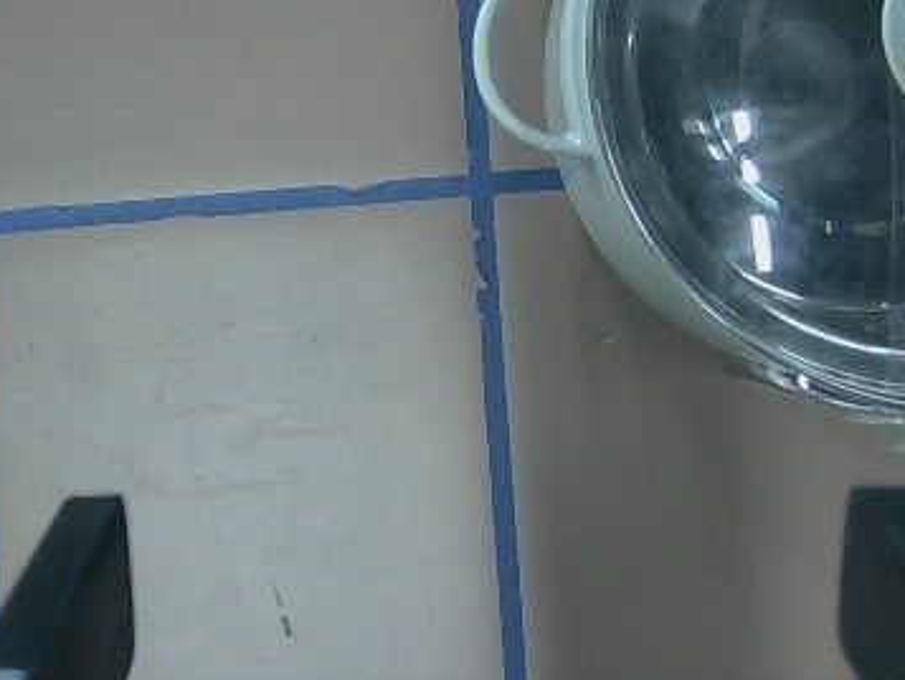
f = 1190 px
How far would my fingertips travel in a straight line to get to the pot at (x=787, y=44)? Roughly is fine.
364 millimetres.

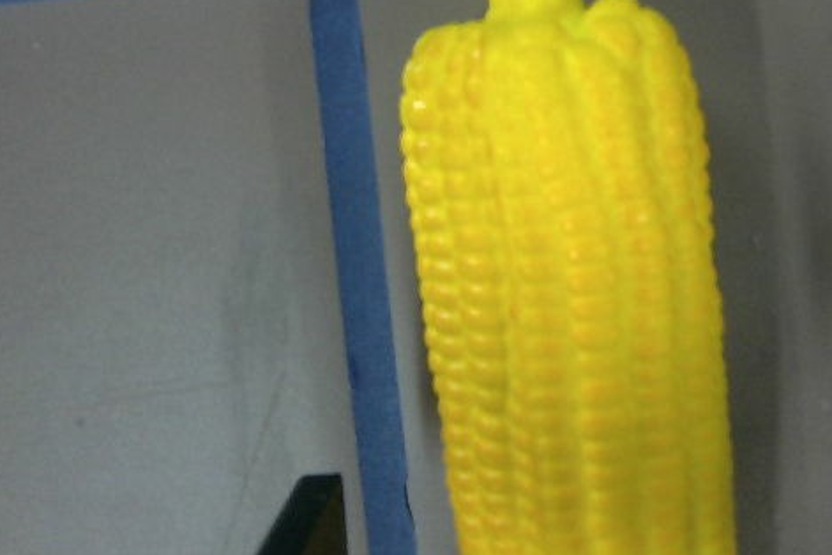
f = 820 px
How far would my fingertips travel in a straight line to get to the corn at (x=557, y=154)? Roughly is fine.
76 millimetres.

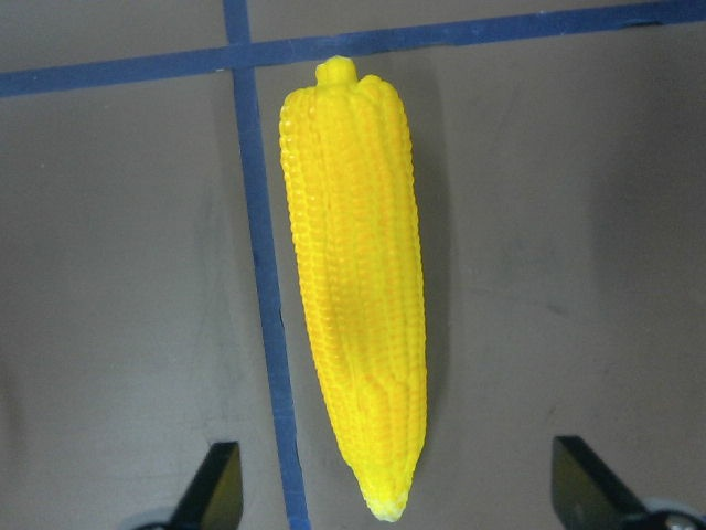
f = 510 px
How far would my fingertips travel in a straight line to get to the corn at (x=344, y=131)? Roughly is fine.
107 millimetres.

